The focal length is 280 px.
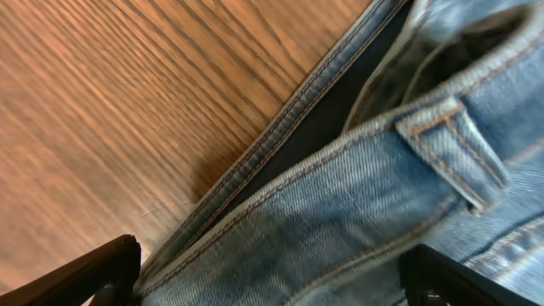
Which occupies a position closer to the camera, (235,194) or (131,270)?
(131,270)

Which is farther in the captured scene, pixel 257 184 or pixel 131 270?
pixel 257 184

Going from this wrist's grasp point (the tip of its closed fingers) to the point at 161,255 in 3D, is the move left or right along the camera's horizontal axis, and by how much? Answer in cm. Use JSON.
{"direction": "left", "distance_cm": 5.0}

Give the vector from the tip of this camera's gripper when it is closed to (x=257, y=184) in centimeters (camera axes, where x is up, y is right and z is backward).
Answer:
(2.0, -0.6, -2.7)

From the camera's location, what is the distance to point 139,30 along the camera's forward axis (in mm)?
117

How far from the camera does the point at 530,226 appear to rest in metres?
0.12

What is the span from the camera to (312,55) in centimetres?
11.6

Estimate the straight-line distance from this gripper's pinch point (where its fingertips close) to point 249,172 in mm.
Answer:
38

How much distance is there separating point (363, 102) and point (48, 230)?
6.13 inches

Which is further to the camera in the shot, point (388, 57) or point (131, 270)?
point (388, 57)

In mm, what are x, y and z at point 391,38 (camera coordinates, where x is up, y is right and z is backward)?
(48, 49, -114)

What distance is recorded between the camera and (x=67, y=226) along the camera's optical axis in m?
0.13

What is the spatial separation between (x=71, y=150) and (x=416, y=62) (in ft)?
0.51

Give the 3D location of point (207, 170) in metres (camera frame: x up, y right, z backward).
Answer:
(-0.007, -0.029, -0.123)

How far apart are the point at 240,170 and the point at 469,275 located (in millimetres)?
86

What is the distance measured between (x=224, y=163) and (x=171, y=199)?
0.098ft

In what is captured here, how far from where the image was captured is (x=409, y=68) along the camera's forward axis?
11.2cm

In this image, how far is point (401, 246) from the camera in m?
0.10

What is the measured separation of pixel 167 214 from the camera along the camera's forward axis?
126mm

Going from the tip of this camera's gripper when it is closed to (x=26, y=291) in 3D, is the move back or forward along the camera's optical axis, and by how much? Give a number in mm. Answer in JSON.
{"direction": "back", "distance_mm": 38}

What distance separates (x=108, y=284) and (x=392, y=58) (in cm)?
12.8

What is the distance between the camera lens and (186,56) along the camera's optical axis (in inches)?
4.64

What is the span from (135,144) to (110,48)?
42mm

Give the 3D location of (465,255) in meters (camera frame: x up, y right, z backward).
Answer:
(-0.043, 0.082, -0.116)

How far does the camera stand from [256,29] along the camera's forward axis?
0.12m
